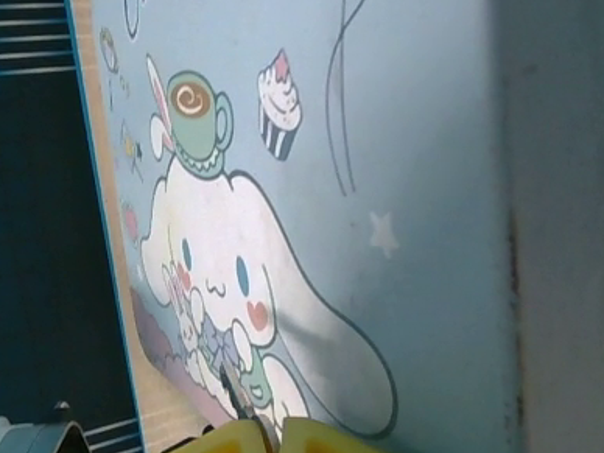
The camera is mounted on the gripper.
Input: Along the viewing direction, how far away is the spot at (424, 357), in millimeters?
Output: approximately 78 millimeters
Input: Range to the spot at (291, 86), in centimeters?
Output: approximately 9.4 centimeters
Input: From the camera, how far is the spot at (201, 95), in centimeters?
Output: approximately 12.5 centimeters
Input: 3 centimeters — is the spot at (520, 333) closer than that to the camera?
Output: no
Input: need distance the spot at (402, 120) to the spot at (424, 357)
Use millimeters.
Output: approximately 30 millimeters
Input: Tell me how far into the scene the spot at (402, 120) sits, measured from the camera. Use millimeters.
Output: approximately 74 millimeters
